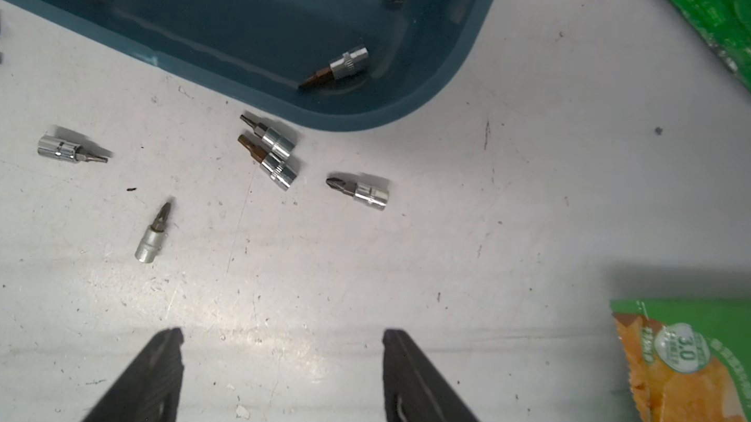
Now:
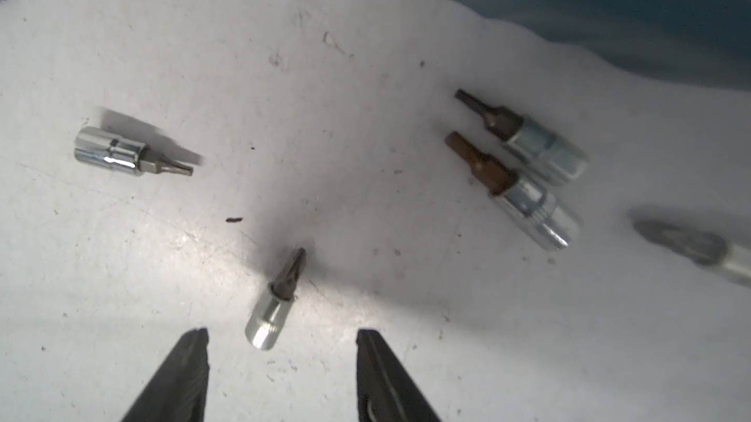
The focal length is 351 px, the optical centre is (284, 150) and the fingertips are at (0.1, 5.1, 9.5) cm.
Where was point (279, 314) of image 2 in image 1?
[155, 240]
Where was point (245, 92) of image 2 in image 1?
[138, 116]
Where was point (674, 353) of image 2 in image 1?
[355, 249]
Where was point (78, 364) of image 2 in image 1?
[27, 295]
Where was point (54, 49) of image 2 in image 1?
[29, 92]
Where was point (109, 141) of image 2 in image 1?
[59, 143]
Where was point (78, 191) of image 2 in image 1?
[37, 176]
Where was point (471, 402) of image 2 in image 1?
[265, 291]
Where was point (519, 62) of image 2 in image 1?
[262, 102]
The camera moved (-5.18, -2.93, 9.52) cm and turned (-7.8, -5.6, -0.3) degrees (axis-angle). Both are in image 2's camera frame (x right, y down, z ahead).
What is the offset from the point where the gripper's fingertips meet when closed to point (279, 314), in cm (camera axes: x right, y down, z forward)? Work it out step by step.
In image 1: (155, 240)
Lens distortion: small
With the camera's turn undone = (155, 240) rotated by (7.8, 5.6, 0.3) degrees = (195, 188)
Parallax in y = 188 - 314 = -126 px
Pixels from centre = 188 - 150 = 38 px
Depth = (focal length * move down - pixels from centre * move ahead) / parallax = (351 * (-2.93) - 38 * 9.52) / (-126) = (-1028.43 - 361.76) / (-126) = -1390.19 / (-126) = 11.0 cm
Right of the camera ≈ -0.1 cm
Down from the camera ≈ 4.8 cm
From the fingertips = (right, down, depth) - fingertips = (-0.1, 4.8, 11.0) - (0.1, 5.1, 9.5) = (-0.2, -0.3, 1.5) cm
Would closing now pinch that exact spot? maybe
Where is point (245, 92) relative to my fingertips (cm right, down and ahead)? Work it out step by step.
In image 1: (138, 116)
Lens distortion: small
With the camera's turn undone = (138, 116) rotated by (7.8, 5.6, 0.3) degrees = (174, 68)
Parallax in x = 174 - 245 = -71 px
Pixels from centre = 174 - 284 = -110 px
Depth = (focal length * move right - pixels from centre * move ahead) / parallax = (351 * (-5.18) - (-110) * 9.52) / (-71) = (-1818.18 - (-1047.2)) / (-71) = -770.98 / (-71) = 10.9 cm
Right of the camera = (x - centre x) * depth / focal length = (245 - 284) * 10.9 / 351 = -1.2 cm
Down from the camera = (y - centre y) * depth / focal length = (92 - 150) * 10.9 / 351 = -1.8 cm
From the fingertips = (right, down, depth) - fingertips = (-1.2, -1.8, 10.9) - (0.1, 5.1, 9.5) = (-1.3, -6.9, 1.4) cm
Would closing now pinch that exact spot? no
